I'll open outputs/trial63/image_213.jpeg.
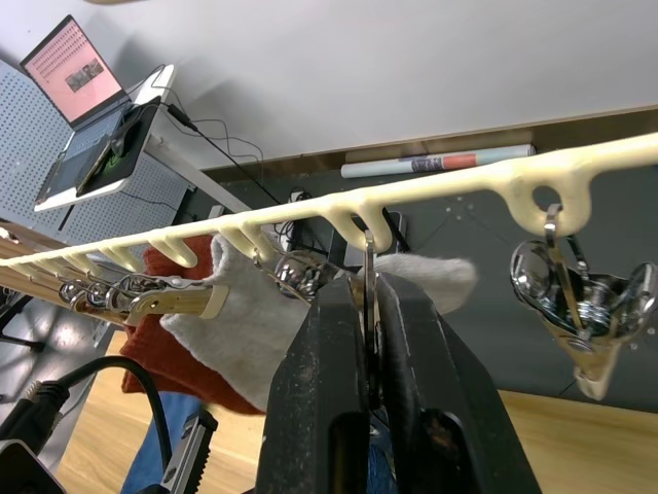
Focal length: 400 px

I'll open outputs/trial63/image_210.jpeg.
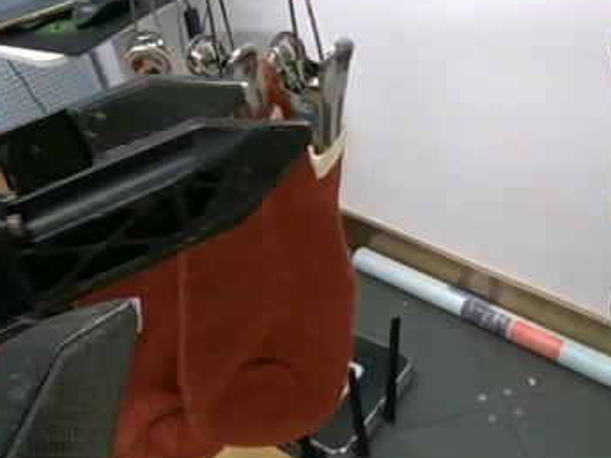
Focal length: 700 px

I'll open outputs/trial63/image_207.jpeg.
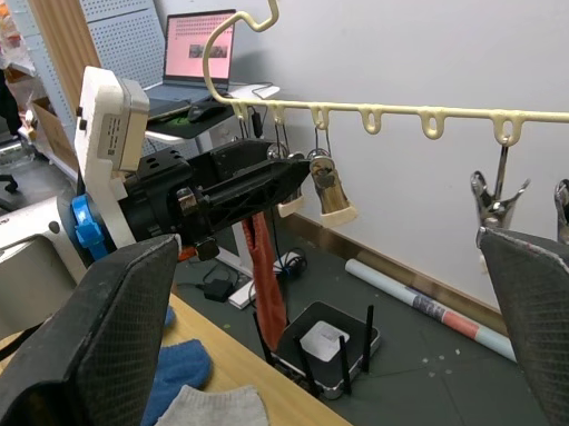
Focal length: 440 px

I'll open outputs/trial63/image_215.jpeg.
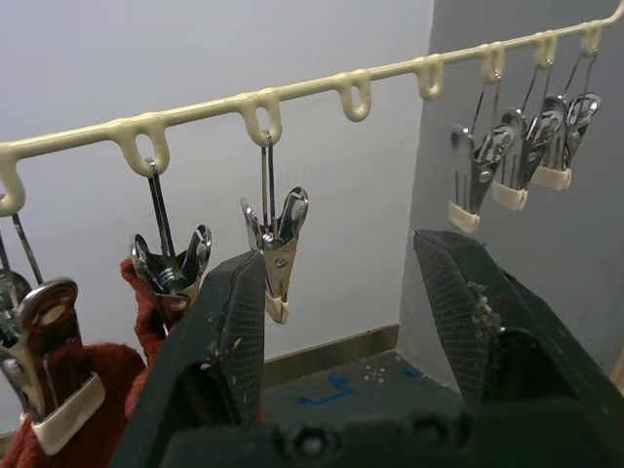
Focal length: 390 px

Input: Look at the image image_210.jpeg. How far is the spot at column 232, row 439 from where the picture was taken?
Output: As far as I can tell, the spot at column 232, row 439 is 30.2 cm from the camera.
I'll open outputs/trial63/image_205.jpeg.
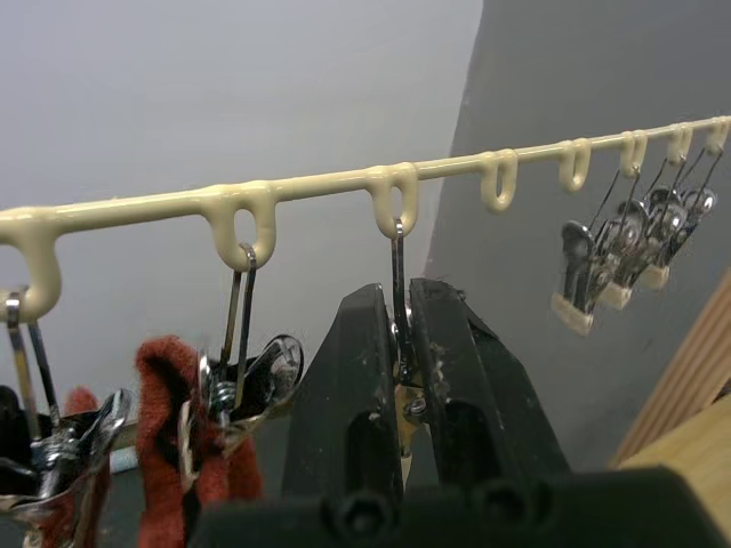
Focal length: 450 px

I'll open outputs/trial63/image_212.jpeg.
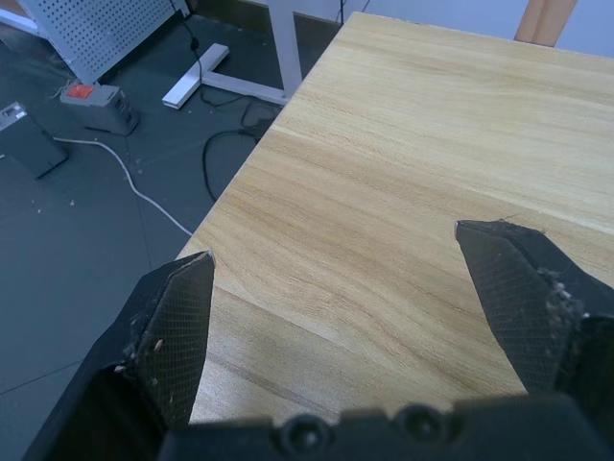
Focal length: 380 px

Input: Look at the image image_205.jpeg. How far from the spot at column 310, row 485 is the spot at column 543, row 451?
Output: A string stretched from the spot at column 543, row 451 to the spot at column 310, row 485 would measure 3.1 cm.
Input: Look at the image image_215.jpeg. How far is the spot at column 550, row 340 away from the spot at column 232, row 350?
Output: Going straight from the spot at column 550, row 340 to the spot at column 232, row 350 covers 5.4 cm.
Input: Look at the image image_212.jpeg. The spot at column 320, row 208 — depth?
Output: The depth of the spot at column 320, row 208 is 17.2 cm.
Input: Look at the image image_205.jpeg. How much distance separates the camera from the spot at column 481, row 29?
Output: The depth of the spot at column 481, row 29 is 80.7 cm.
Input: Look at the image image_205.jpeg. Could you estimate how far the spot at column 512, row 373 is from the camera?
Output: From the lens, the spot at column 512, row 373 is about 7.2 cm away.
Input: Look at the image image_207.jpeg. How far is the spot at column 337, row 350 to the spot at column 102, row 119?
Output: Straight-line distance, the spot at column 337, row 350 to the spot at column 102, row 119: 102.9 cm.
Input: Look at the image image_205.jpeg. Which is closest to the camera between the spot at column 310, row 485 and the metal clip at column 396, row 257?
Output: Comparing the spot at column 310, row 485 and the metal clip at column 396, row 257, the smaller distance from the camera belongs to the spot at column 310, row 485.
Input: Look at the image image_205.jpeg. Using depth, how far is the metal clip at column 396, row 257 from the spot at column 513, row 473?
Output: Measured in 3D, the distance from the metal clip at column 396, row 257 to the spot at column 513, row 473 is 7.4 cm.
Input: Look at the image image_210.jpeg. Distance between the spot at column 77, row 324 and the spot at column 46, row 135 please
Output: The estimated distance from the spot at column 46, row 135 to the spot at column 77, row 324 is 10.9 cm.
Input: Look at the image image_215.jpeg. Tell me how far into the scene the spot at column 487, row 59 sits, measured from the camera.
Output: The camera is separated from the spot at column 487, row 59 by 19.0 cm.
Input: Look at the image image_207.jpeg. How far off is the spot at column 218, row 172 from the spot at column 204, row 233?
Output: Straight-line distance, the spot at column 204, row 233 to the spot at column 218, row 172: 4.6 cm.
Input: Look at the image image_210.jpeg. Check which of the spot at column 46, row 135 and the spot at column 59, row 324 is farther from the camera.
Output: Of the spot at column 46, row 135 and the spot at column 59, row 324, the one with the larger depth is the spot at column 46, row 135.
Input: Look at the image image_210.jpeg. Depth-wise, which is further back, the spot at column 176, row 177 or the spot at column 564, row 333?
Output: Of the spot at column 176, row 177 and the spot at column 564, row 333, the camera is farther from the spot at column 564, row 333.
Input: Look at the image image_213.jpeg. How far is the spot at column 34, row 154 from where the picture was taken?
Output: Looking through the camera, the spot at column 34, row 154 is about 139.2 cm away.
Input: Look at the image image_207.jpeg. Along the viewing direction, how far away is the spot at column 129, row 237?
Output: Seen from the camera, the spot at column 129, row 237 lies at a depth of 23.0 cm.
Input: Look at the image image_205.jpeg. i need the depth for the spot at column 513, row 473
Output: The camera is separated from the spot at column 513, row 473 by 5.7 cm.
